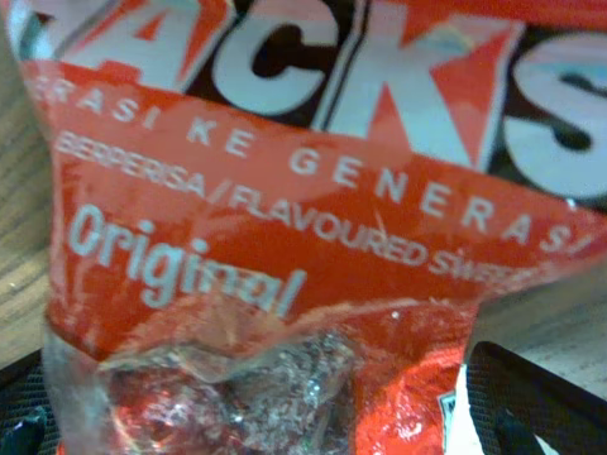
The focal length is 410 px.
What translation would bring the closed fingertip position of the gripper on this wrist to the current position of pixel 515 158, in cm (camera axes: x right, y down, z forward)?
(4.2, -4.5, -2.7)

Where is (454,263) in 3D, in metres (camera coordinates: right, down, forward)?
(0.024, 0.006, 0.069)

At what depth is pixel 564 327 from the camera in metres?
0.100

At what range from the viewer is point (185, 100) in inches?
2.57

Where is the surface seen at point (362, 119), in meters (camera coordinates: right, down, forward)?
(0.009, -0.017, 0.066)

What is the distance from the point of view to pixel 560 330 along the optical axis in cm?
10.1

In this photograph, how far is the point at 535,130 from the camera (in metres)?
0.068

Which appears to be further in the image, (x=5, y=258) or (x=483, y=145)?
(x=5, y=258)

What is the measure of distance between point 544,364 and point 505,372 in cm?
2.7

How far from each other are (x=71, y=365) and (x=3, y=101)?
67 millimetres

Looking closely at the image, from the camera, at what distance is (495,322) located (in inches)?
3.97

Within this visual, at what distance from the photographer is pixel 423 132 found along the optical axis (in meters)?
0.067

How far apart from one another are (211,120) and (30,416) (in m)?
0.069

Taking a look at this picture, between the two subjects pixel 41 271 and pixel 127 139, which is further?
pixel 41 271

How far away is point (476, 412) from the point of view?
9.3cm

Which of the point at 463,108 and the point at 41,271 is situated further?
the point at 41,271

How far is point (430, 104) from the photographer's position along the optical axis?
68mm

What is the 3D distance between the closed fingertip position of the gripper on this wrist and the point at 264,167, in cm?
5.3

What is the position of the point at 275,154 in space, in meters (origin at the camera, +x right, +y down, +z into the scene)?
(-0.005, -0.012, 0.065)

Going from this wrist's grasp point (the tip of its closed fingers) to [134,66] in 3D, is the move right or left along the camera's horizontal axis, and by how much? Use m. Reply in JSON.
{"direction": "left", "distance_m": 0.018}

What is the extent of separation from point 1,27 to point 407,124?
9.2cm

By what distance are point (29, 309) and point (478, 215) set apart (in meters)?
0.120

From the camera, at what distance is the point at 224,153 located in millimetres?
65

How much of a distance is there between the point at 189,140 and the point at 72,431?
0.198 feet
